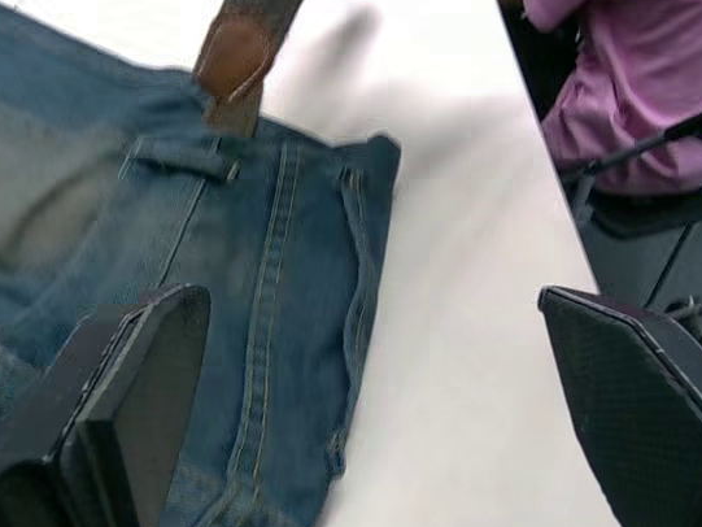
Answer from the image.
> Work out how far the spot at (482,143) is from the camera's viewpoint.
38.6 centimetres
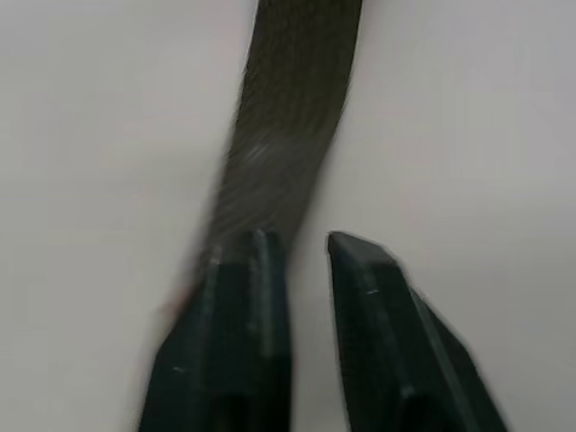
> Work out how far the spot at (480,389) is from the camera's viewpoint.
6.2 centimetres
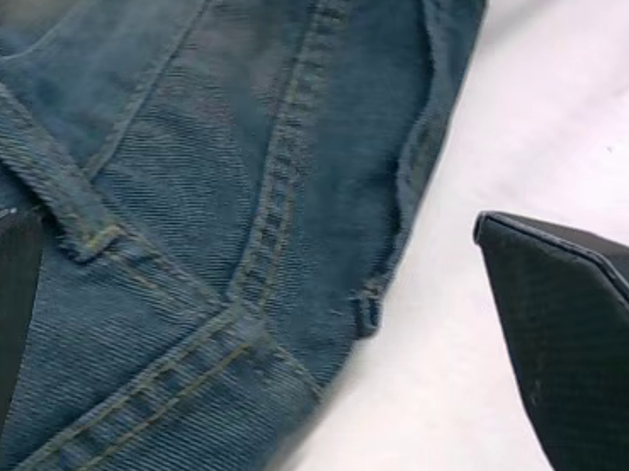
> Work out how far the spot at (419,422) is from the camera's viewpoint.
20.6 centimetres
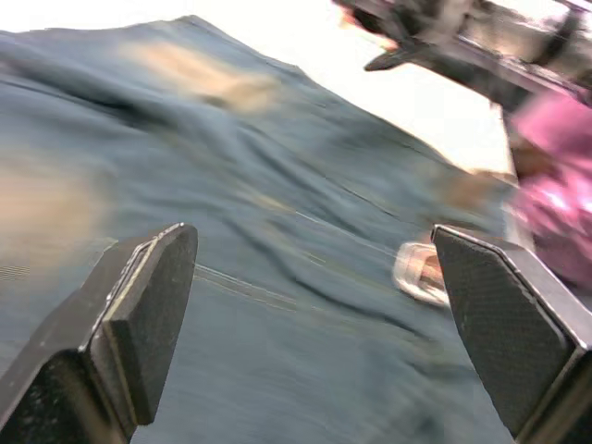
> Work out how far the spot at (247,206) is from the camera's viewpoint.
28.4 centimetres
